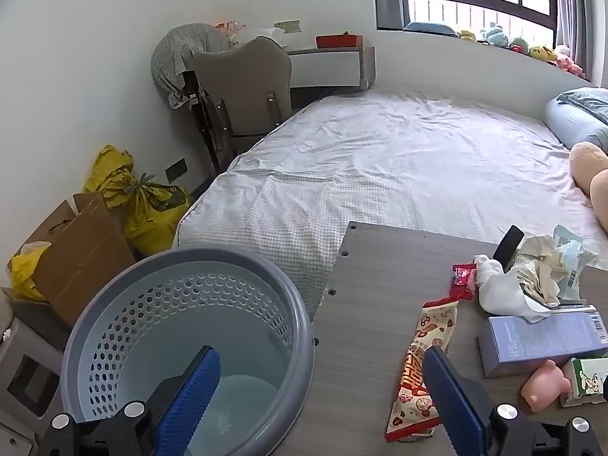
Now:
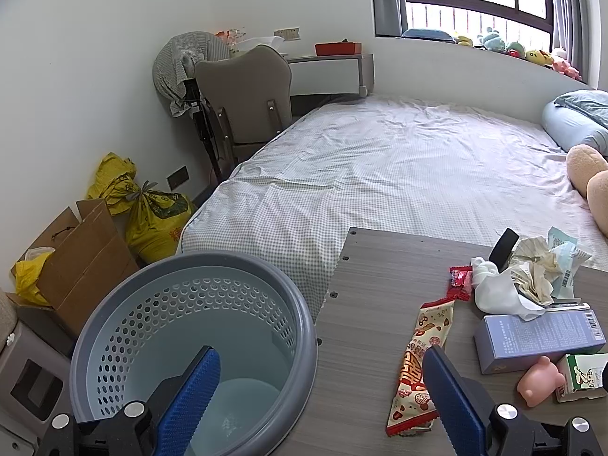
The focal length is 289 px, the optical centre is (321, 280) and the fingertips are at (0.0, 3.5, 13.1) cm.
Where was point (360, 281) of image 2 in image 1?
[360, 278]
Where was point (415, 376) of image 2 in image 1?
[416, 380]
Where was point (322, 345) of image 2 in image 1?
[320, 345]
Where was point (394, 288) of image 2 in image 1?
[395, 286]
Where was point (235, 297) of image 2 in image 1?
[230, 293]
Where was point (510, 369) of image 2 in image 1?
[514, 372]
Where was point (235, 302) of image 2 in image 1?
[230, 299]
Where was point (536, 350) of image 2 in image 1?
[542, 353]
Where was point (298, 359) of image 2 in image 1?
[295, 359]
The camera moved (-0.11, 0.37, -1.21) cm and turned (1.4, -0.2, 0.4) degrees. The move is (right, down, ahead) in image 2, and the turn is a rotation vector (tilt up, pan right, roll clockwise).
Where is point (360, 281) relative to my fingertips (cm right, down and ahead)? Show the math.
In image 1: (360, 278)
Lens distortion: small
With the camera's turn undone = (360, 278) rotated by (-1.4, 0.2, -0.4) degrees = (361, 285)
Parallax in y = 285 − 281 = 4 px, too small to triangulate
Depth ≈ 30.9 cm
Right of the camera = (x − centre x) × depth ÷ focal length = (360 − 321) × 30.9 ÷ 289 = 4.2 cm
Down from the camera = (y − centre y) × depth ÷ focal length = (281 − 280) × 30.9 ÷ 289 = 0.1 cm
From the fingertips = (right, down, depth) − fingertips = (4.2, 0.1, 30.9) − (0.0, 3.5, 13.1) = (4.2, -3.4, 17.8) cm
Would the fingertips close on that exact spot? no
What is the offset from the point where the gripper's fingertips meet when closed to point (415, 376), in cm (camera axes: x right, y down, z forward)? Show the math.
In image 1: (416, 380)
Lens distortion: small
With the camera's turn undone = (416, 380) rotated by (-1.4, 0.2, -0.4) degrees = (419, 387)
Parallax in y = 387 − 376 = 11 px
Pixels from centre = 387 − 280 = 107 px
Depth = (focal length × move down − pixels from centre × move ahead) ÷ parallax = (289 × 0.37 − 107 × (-1.21)) ÷ 11 = (106.93 − (-129.47)) ÷ 11 = 236.4 ÷ 11 = 21.5 cm
Right of the camera ≈ 7.6 cm
Down from the camera ≈ 7.8 cm
From the fingertips = (right, down, depth) − fingertips = (7.6, 7.8, 21.5) − (0.0, 3.5, 13.1) = (7.6, 4.3, 8.4) cm
Would the fingertips close on that exact spot? no
